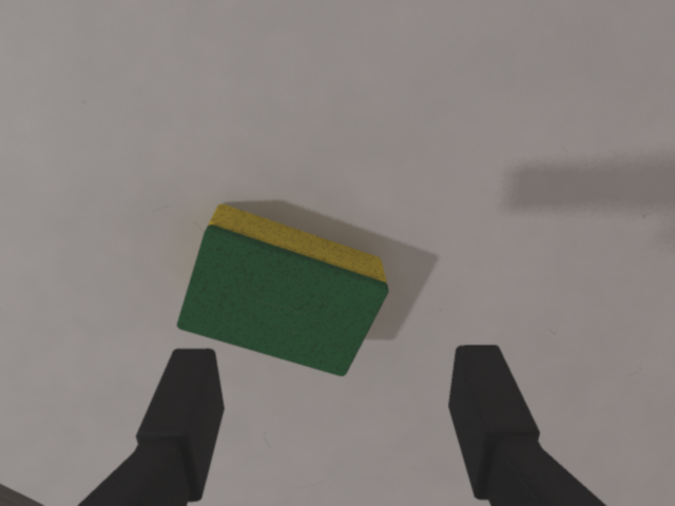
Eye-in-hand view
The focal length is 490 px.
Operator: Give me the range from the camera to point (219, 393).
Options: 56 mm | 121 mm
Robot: 121 mm
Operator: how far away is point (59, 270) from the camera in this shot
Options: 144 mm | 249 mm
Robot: 249 mm
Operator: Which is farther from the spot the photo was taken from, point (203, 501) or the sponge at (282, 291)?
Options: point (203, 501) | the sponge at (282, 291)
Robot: point (203, 501)
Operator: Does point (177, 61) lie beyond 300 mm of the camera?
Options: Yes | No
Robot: No
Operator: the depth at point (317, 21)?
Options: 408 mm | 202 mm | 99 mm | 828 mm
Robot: 202 mm
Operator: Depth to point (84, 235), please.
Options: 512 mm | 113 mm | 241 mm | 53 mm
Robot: 241 mm
